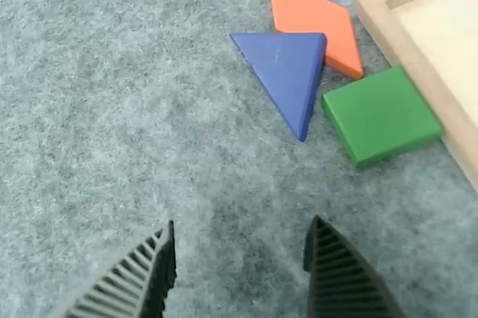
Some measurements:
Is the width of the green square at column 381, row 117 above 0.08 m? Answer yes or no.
no
